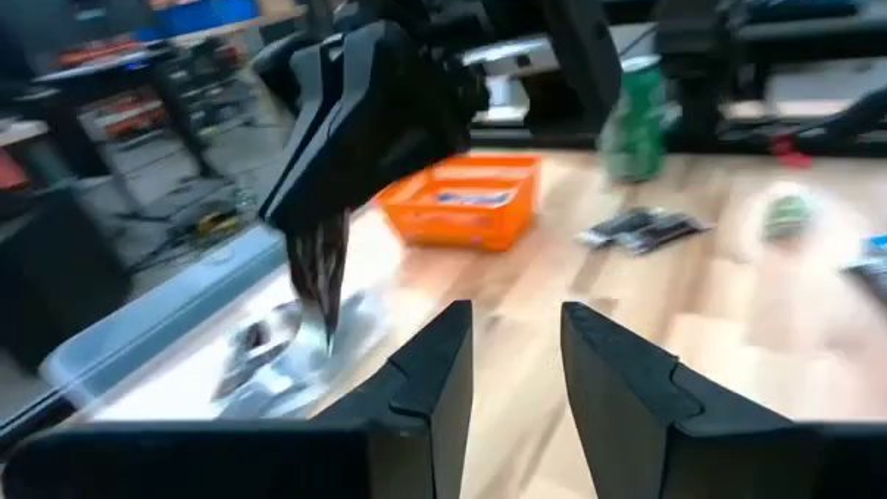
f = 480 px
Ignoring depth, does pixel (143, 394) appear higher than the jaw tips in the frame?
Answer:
No.
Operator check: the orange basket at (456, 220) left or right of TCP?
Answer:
Going by the photo, left.
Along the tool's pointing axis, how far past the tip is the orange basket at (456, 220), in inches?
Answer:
The orange basket at (456, 220) is 13 in ahead.
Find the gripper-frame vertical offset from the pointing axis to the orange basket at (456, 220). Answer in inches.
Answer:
Go 3 in down.
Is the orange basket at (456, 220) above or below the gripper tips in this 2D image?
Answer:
The orange basket at (456, 220) appears above the gripper tips in the 2D image.
